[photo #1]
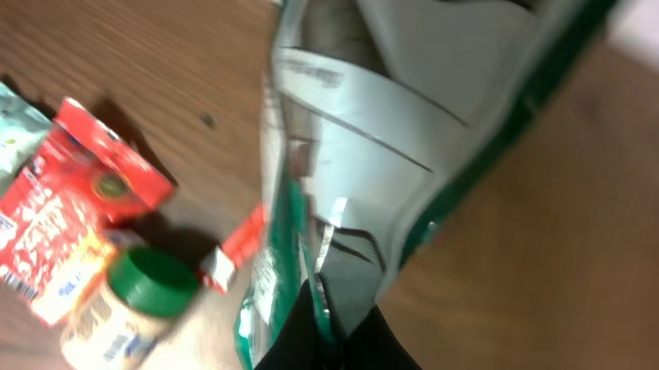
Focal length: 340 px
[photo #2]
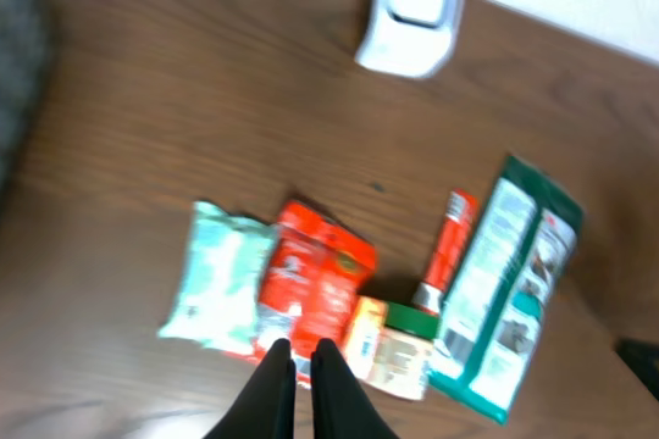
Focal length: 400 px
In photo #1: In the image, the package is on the left.
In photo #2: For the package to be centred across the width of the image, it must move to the left.
